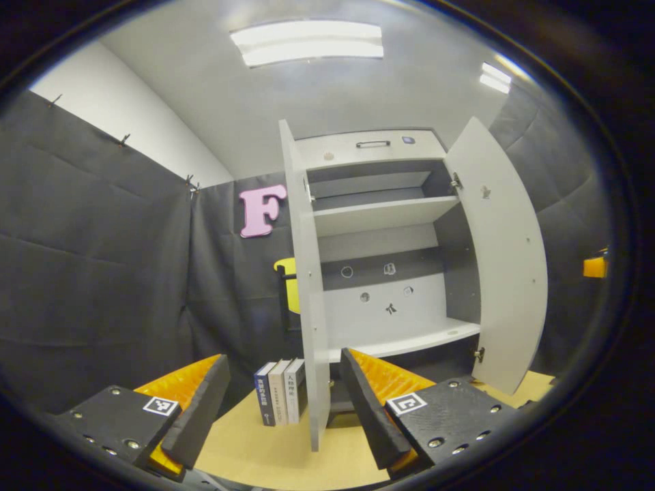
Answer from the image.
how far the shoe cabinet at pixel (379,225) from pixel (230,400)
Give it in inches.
50.9 inches
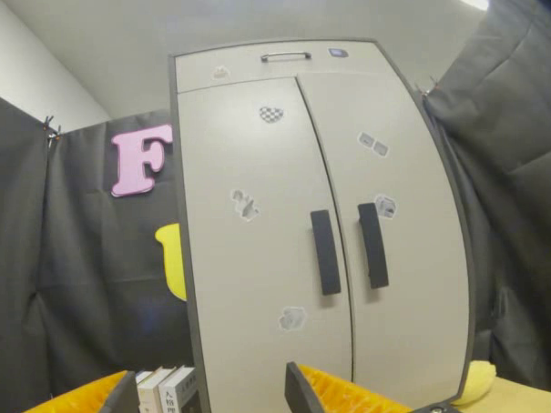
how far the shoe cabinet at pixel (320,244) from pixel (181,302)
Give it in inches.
26.1 inches
